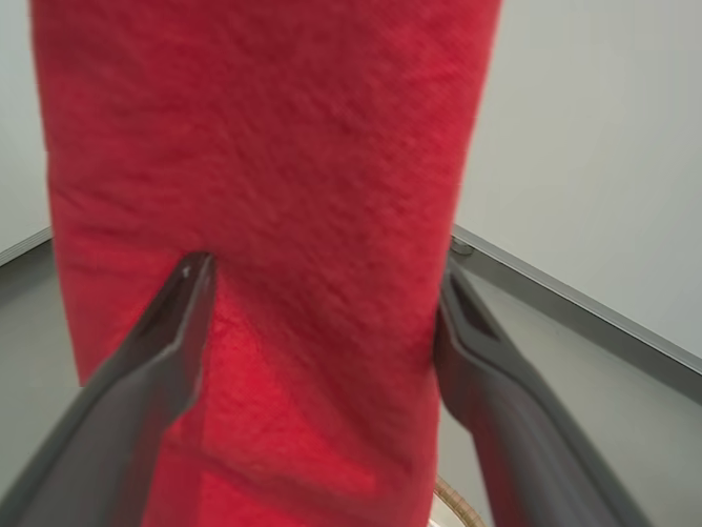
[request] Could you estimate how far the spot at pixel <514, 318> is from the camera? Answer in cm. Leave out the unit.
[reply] 69.3
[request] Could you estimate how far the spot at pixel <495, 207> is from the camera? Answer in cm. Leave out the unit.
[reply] 63.8
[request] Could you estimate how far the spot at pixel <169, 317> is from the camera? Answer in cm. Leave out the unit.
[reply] 8.6
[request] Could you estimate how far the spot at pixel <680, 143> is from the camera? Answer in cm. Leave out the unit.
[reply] 49.3
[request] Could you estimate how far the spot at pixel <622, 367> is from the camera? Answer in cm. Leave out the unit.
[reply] 68.8
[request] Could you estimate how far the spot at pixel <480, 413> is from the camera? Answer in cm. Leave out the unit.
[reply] 8.1
